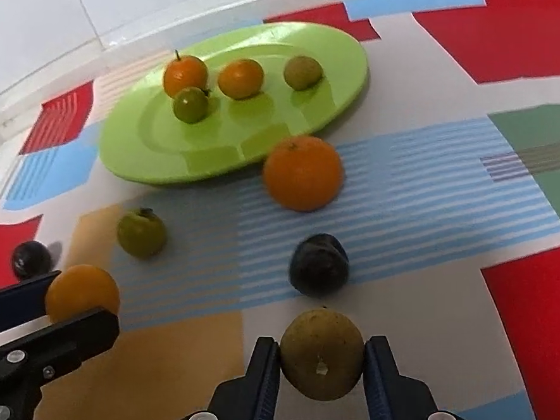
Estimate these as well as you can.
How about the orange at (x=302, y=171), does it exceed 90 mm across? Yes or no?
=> no
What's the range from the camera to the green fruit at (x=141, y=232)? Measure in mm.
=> approximately 193 mm
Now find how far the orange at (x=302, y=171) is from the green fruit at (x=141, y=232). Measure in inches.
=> approximately 3.6 in
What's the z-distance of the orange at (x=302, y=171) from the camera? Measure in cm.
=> approximately 18.6 cm
